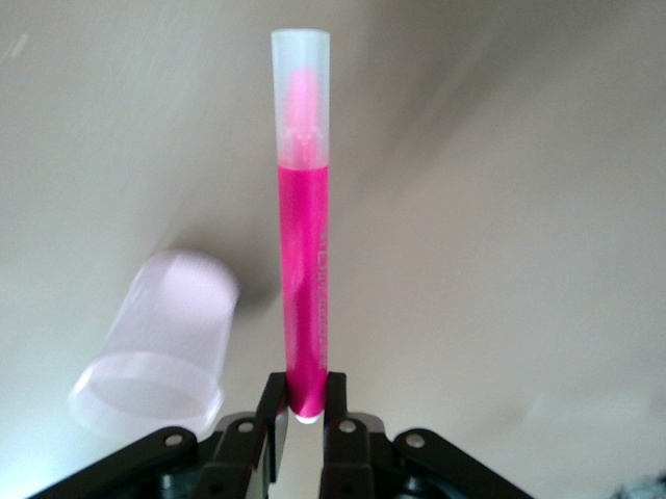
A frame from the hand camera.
Has the magenta pen at 305,261 got more than 270 mm of space between it and the camera? True or false?
Answer:
False
How much further from the lens than the surface at 569,64 is the surface at 558,357? Report lengths in millimeters. Roughly is fine.
Answer:
180
Tell me how far into the scene the surface at 201,19 sits, measured from the camera. Report lengths in millimeters. Roughly is fine.
Answer:
205
How distant is the surface at 431,67 from the magenta pen at 305,261? Report lengths in millimeters. Roughly is fine.
Answer:
158
So how far is the surface at 7,145 from the surface at 201,19? Report lengths in millimeters. Roughly is fine.
Answer:
149
Which is closer: the surface at 263,30, the surface at 7,145?
Answer:
surface at 263,30
Of the surface at 431,67 and the surface at 240,464, which is a longer way from the camera?
Answer:
surface at 431,67
how far apart the surface at 263,30 and the surface at 240,464
Report lengths in millimeters. Roughly is fine.
Answer:
202
